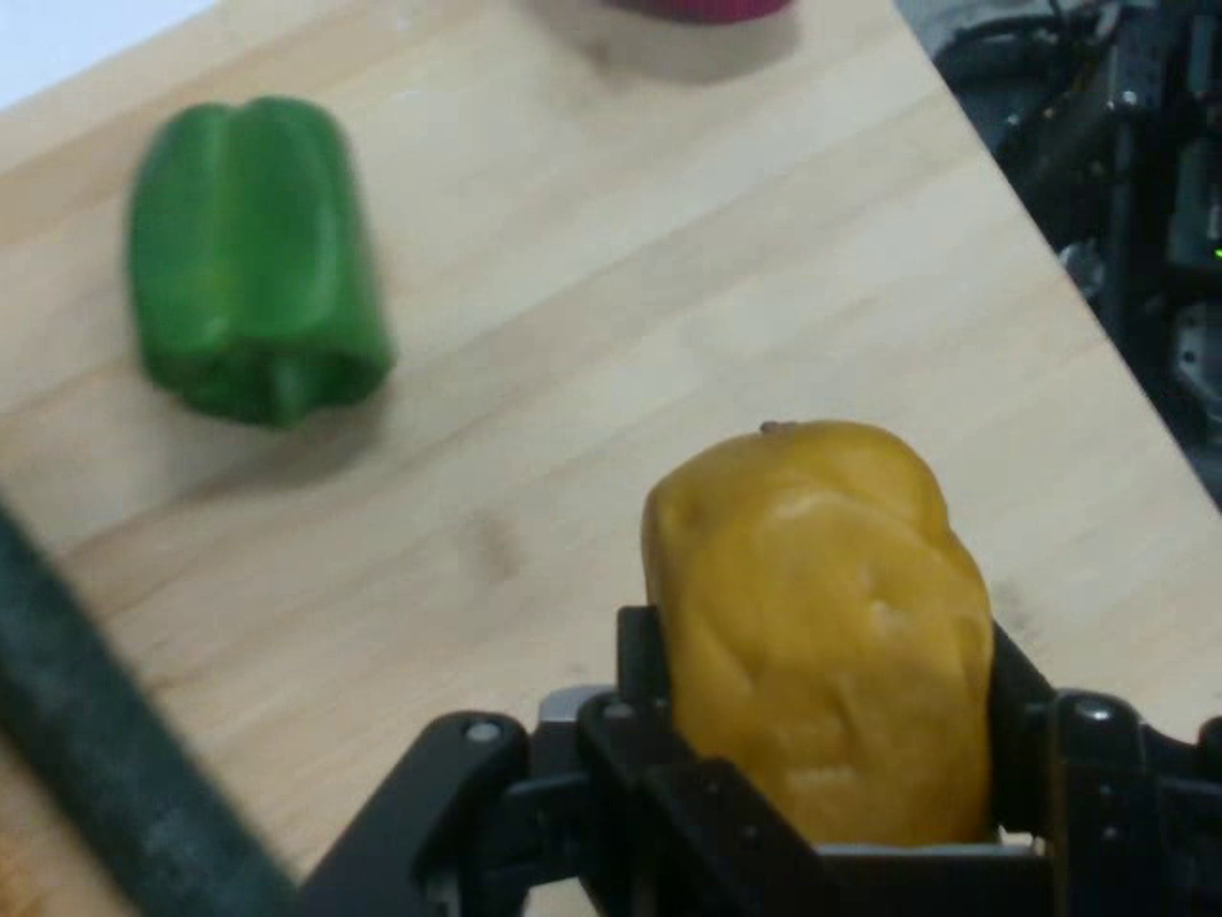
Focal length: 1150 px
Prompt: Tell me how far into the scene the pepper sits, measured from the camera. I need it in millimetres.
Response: 303 mm

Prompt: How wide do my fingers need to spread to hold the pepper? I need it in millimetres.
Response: 64 mm

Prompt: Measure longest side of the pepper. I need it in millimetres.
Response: 91 mm

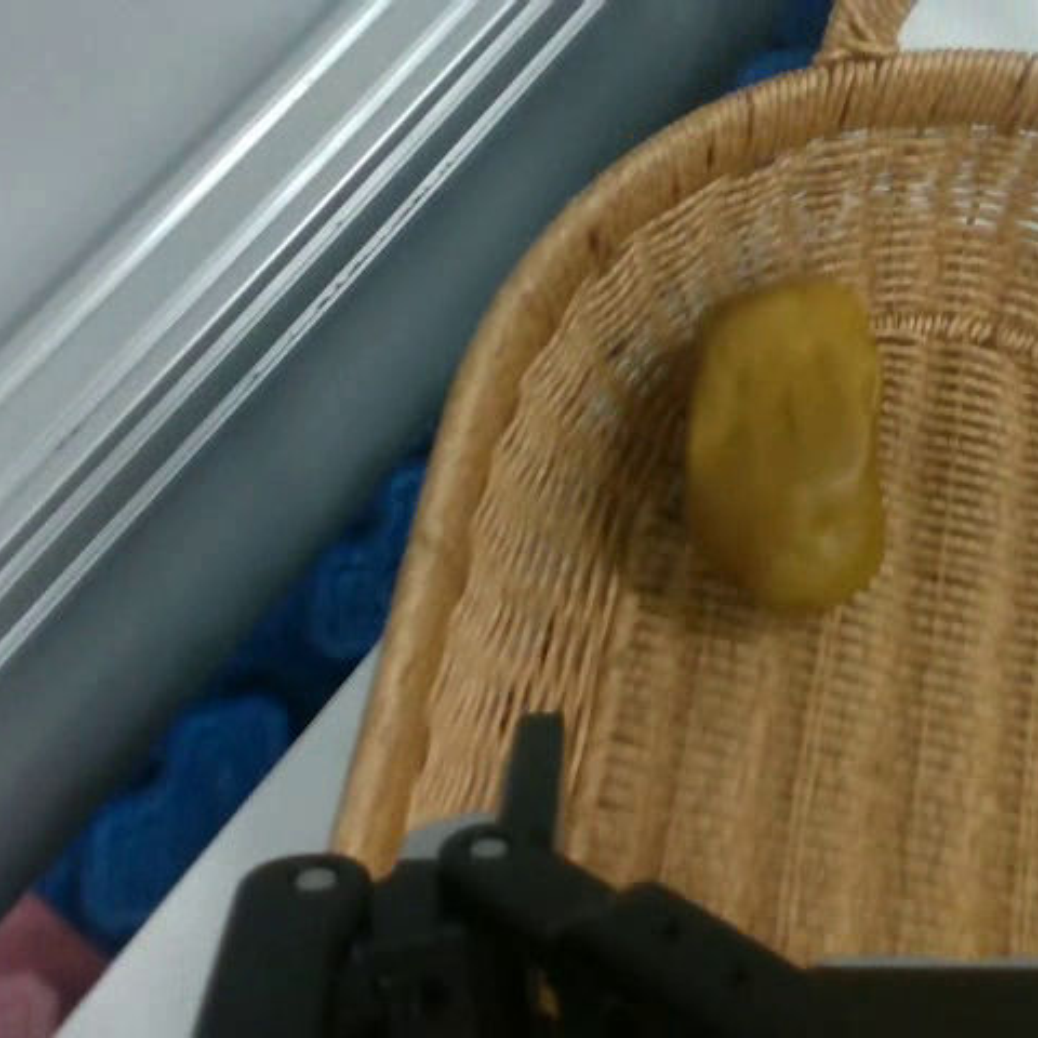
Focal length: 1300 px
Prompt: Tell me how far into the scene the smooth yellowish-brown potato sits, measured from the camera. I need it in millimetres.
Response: 336 mm

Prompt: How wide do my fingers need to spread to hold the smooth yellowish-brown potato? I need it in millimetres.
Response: 50 mm

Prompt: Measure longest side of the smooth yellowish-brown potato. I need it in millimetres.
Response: 91 mm

